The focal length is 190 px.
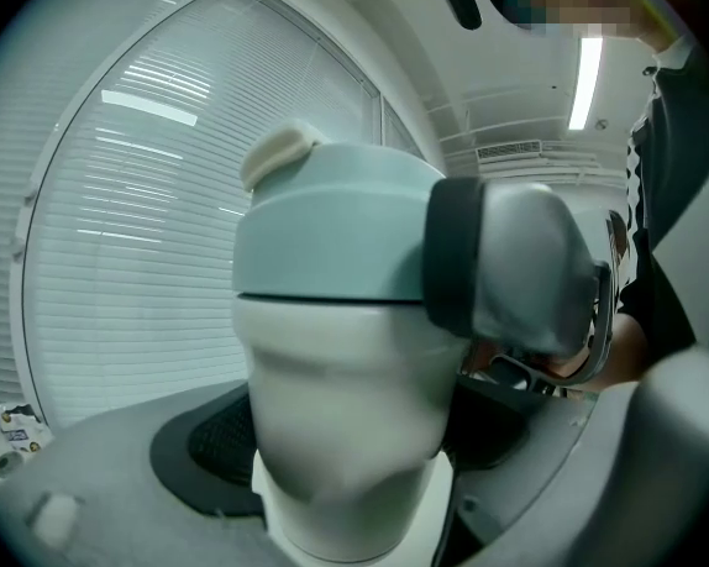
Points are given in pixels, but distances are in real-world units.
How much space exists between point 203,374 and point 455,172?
11.836 feet

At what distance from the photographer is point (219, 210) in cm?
35.6

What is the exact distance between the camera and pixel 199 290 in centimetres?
32.9

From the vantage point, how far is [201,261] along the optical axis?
0.33m

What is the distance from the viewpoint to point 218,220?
356mm

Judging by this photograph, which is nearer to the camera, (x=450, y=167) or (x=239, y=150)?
(x=239, y=150)

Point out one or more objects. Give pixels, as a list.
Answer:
- white bottle (344, 434)

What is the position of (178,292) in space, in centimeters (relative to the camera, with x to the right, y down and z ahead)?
(-36.1, 1.4, 29.3)

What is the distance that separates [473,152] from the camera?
2.23 metres

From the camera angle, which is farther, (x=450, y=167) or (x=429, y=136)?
(x=450, y=167)

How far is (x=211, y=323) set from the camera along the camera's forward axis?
0.35m

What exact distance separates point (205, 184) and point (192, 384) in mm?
456

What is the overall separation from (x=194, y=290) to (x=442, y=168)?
2917 millimetres

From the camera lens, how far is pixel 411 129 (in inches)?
52.28

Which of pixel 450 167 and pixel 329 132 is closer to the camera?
pixel 329 132

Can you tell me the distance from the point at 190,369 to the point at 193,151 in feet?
1.62

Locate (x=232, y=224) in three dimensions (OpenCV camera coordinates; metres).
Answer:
(-0.286, -0.144, 0.383)

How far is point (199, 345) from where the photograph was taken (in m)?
0.32
